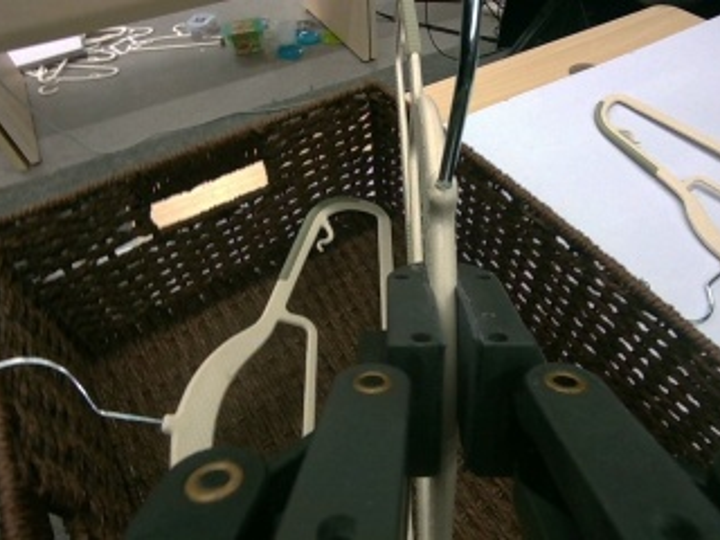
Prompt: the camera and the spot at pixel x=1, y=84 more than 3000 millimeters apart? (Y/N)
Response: N.

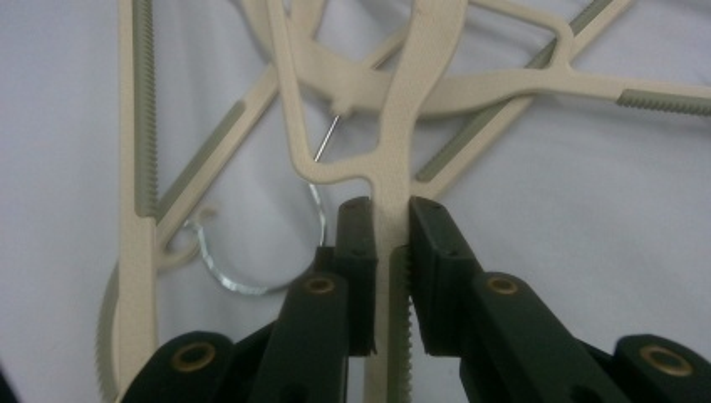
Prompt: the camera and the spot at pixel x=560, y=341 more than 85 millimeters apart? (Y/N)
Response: N.

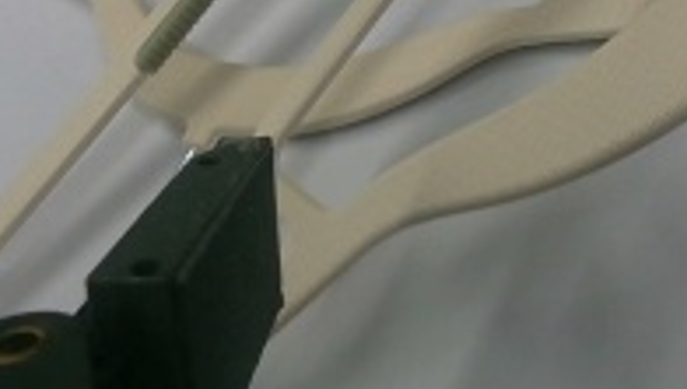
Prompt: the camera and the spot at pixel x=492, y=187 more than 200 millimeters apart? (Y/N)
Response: N.

